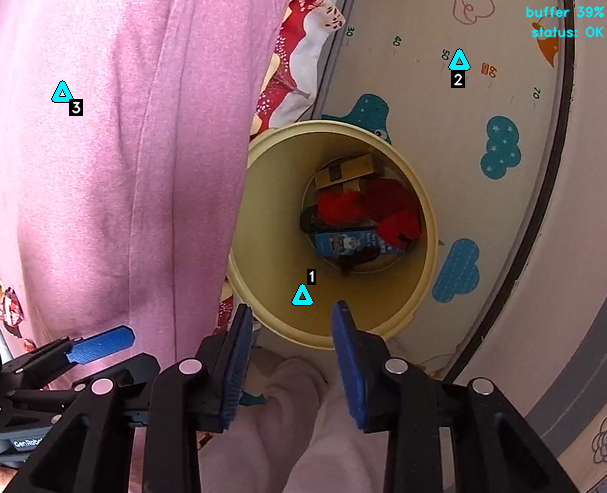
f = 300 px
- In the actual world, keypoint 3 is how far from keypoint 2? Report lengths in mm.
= 622
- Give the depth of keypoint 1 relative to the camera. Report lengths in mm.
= 487
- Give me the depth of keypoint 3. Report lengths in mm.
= 136
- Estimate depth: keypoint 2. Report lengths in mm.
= 437
